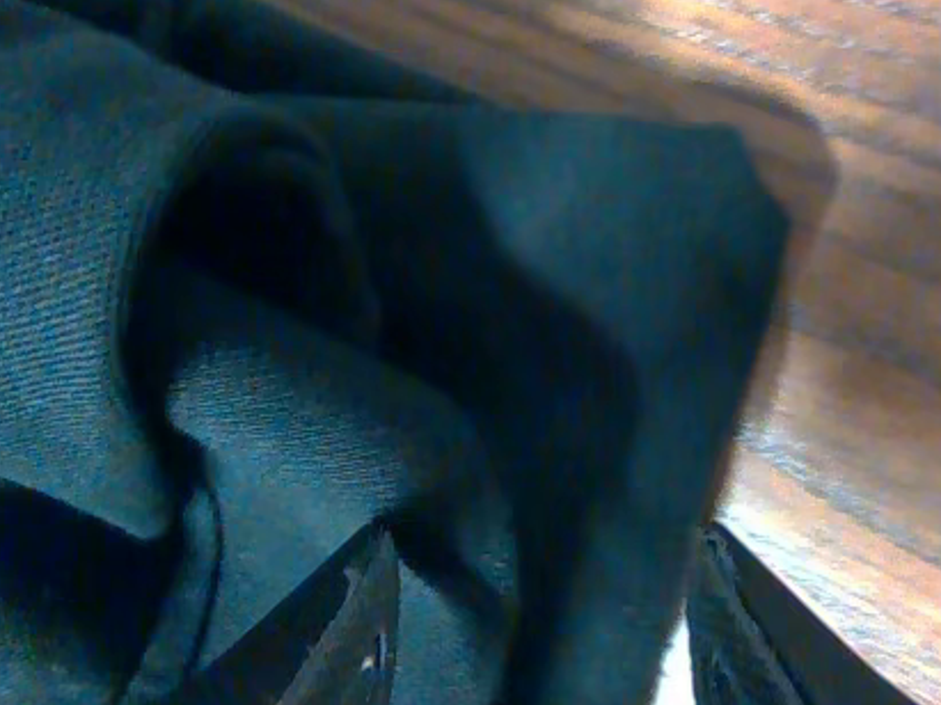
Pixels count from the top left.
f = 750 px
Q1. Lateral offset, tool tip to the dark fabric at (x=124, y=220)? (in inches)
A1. My estimate is 1.8in left.

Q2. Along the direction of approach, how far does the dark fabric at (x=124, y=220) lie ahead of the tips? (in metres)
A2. Roughly 0.007m.

